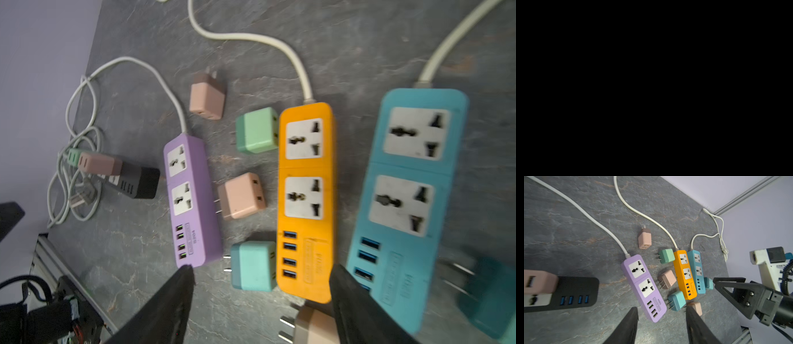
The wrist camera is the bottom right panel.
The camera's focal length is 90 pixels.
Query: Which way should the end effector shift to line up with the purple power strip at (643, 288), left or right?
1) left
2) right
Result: 1
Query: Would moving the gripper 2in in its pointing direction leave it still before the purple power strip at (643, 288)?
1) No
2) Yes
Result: 2
